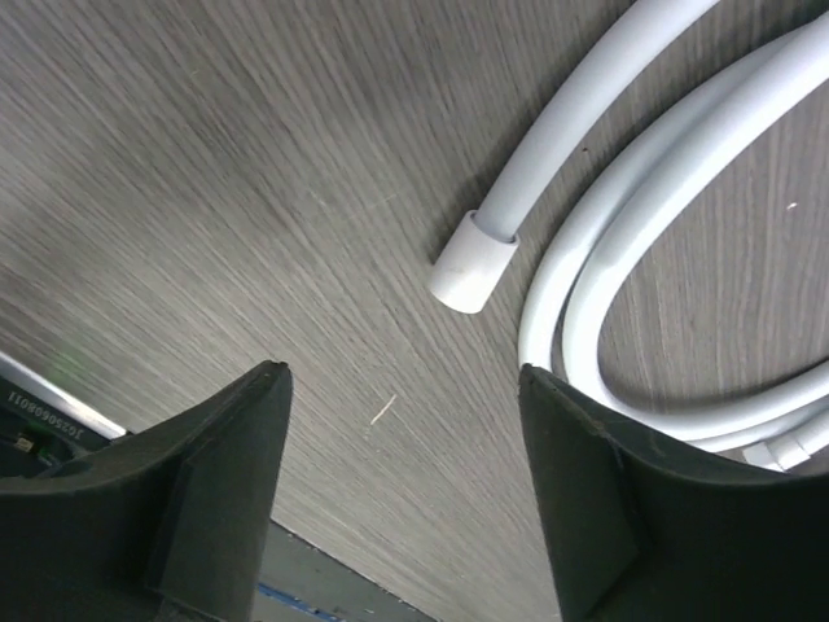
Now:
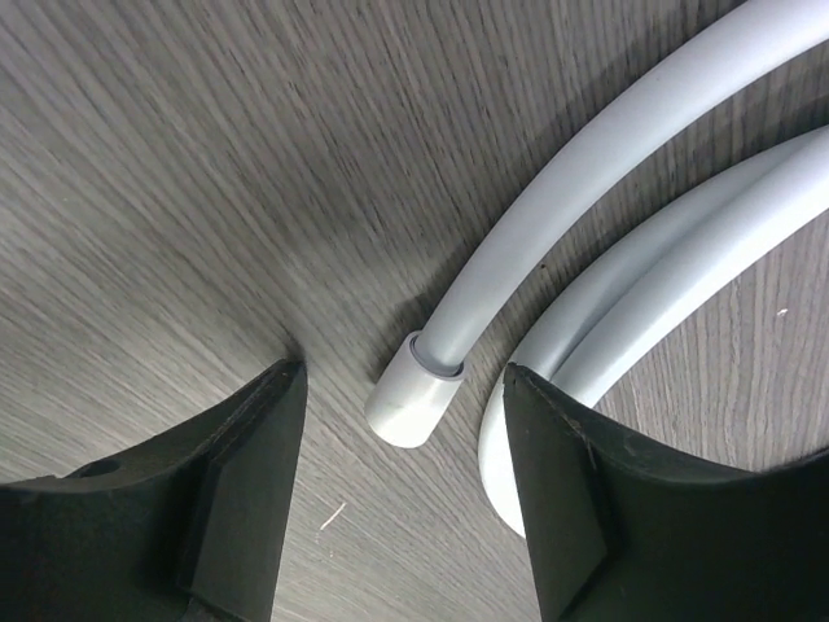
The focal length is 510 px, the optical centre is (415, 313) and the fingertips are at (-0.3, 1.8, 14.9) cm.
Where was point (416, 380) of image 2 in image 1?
[477, 245]
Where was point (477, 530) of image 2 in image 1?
[509, 433]
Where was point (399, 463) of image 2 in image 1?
[446, 352]
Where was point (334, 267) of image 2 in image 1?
[410, 143]
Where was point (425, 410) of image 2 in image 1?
[482, 279]
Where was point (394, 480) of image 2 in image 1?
[440, 371]
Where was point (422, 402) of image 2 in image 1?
[482, 266]
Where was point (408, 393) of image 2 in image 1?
[471, 257]
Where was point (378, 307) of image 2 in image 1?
[443, 185]
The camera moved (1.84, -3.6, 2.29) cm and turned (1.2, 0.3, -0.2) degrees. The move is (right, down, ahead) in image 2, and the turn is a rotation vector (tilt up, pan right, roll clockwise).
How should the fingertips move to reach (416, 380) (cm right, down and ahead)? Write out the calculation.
Same point in image 1: (477, 245)
Lens distortion: small
With the camera's turn undone = (477, 245) rotated by (-1.2, -0.3, 0.2) degrees = (474, 256)
Disparity in y = 256 - 380 = -124 px
Pixels from centre = 256 - 313 = -57 px
Depth = (focal length * move down - pixels from centre * move ahead) / disparity = (510 * (-3.6) - (-57) * 2.29) / (-124) = (-1836 - (-130.53)) / (-124) = -1705.47 / (-124) = 13.8 cm
Right of the camera = (x - centre x) * depth / focal length = (416 - 415) * 13.8 / 510 = 0.0 cm
Down from the camera = (y - centre y) * depth / focal length = (380 - 313) * 13.8 / 510 = 1.8 cm
Offset = (right, down, depth) - fingertips = (0.0, 1.8, 13.8) - (-0.3, 1.8, 14.9) = (0.3, 0.0, -1.1) cm
If I closed now, would that point be between the fingertips? yes
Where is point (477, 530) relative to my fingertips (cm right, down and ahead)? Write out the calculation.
Same point in image 1: (509, 433)
Lens distortion: small
With the camera's turn undone = (509, 433) rotated by (-1.2, -0.3, 0.2) degrees = (506, 445)
Disparity in y = 445 - 530 = -85 px
Pixels from centre = 445 - 313 = 132 px
Depth = (focal length * move down - pixels from centre * move ahead) / disparity = (510 * (-3.6) - 132 * 2.29) / (-85) = (-1836 - 302.28) / (-85) = -2138.28 / (-85) = 25.2 cm
Right of the camera = (x - centre x) * depth / focal length = (477 - 415) * 25.2 / 510 = 3.1 cm
Down from the camera = (y - centre y) * depth / focal length = (530 - 313) * 25.2 / 510 = 10.7 cm
Offset = (right, down, depth) - fingertips = (3.1, 10.7, 25.2) - (-0.3, 1.8, 14.9) = (3.4, 8.9, 10.3) cm
If I closed now, would that point be between the fingertips? no
